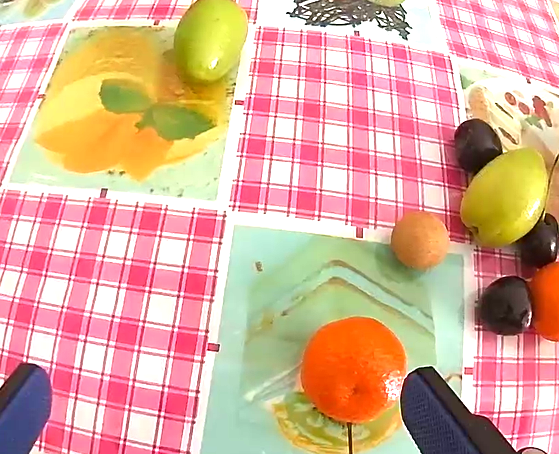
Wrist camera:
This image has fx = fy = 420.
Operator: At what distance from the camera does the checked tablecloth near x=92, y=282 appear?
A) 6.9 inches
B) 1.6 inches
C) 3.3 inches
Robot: A
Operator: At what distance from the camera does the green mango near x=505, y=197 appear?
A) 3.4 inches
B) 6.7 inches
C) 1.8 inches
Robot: B
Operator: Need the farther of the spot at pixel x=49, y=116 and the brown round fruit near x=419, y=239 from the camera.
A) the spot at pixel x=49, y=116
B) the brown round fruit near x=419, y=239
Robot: A
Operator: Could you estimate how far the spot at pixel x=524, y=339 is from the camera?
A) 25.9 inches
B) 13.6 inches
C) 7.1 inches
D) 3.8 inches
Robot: C
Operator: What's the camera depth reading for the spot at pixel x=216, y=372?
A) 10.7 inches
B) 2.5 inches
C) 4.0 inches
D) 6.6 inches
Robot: D
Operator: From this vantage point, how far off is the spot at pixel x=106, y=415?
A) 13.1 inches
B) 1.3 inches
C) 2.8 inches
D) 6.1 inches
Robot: D
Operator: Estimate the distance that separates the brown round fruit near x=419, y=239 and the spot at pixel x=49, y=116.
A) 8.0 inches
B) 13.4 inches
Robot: A
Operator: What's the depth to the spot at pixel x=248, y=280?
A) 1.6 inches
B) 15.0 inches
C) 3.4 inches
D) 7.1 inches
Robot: D
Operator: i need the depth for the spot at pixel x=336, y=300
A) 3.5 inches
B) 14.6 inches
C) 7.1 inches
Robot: C
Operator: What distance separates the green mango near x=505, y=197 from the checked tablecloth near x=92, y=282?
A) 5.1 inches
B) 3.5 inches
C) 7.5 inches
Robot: C
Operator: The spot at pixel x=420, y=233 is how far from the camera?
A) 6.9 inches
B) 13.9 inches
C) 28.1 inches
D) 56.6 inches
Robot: A
